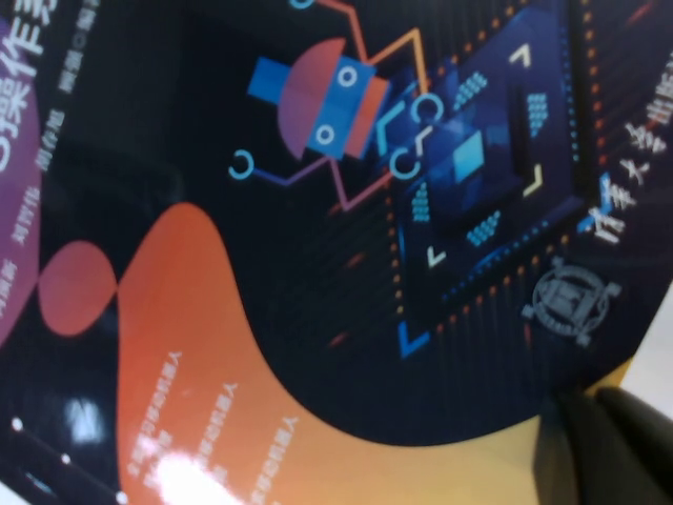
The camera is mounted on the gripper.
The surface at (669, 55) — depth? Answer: 12.1 cm.
